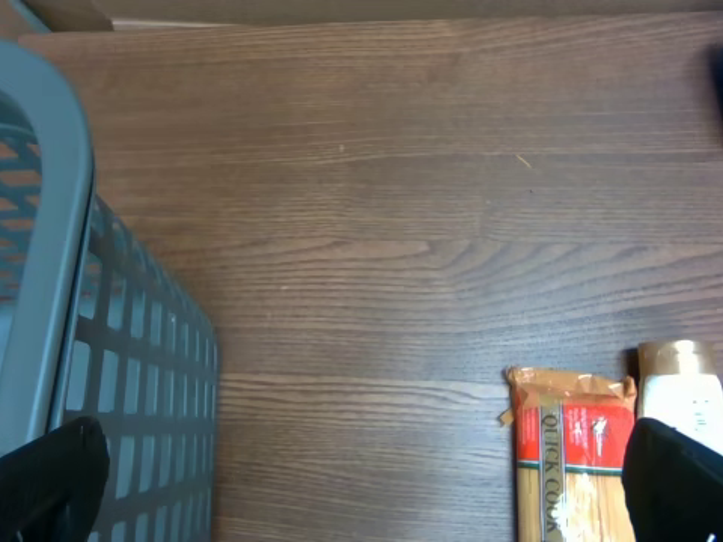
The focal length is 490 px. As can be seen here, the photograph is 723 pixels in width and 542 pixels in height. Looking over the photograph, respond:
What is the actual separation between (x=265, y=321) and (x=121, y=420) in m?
0.210

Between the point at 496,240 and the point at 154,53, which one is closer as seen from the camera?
the point at 496,240

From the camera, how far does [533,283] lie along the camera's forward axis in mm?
422

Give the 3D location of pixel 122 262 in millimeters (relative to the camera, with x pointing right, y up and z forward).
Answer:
(-115, 4, 234)

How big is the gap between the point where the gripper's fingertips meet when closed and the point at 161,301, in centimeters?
22.2

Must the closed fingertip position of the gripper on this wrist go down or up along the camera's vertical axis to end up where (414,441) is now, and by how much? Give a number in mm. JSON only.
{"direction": "down", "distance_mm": 103}

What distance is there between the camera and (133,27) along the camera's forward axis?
0.595 metres

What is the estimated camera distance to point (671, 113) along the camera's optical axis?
1.510ft

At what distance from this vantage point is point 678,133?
45.3 centimetres

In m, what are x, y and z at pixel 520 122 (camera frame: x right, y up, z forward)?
(0.153, 0.143, 0.472)

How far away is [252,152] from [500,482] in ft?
1.223

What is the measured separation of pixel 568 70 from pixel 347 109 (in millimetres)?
223

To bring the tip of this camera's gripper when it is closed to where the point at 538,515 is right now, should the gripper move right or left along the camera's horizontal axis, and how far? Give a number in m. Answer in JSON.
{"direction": "right", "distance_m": 0.126}

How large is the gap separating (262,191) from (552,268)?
0.904 ft

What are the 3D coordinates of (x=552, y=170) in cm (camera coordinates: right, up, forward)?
(17.6, 9.3, 45.3)

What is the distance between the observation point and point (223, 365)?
42.4cm

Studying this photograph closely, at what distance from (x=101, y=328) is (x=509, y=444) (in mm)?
309

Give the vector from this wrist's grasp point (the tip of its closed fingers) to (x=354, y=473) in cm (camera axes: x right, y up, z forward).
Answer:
(-0.4, -12.7, 29.3)

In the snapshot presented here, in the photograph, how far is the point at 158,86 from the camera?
1.725 ft

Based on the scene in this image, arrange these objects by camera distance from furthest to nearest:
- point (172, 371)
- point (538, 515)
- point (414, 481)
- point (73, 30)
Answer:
1. point (73, 30)
2. point (414, 481)
3. point (538, 515)
4. point (172, 371)

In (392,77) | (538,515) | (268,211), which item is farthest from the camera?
(392,77)

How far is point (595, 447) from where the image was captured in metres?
0.342

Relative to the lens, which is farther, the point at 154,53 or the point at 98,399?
the point at 154,53

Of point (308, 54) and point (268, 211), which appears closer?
point (268, 211)

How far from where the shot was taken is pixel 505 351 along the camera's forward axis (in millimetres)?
406

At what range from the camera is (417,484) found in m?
0.381

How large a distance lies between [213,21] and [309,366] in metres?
0.421
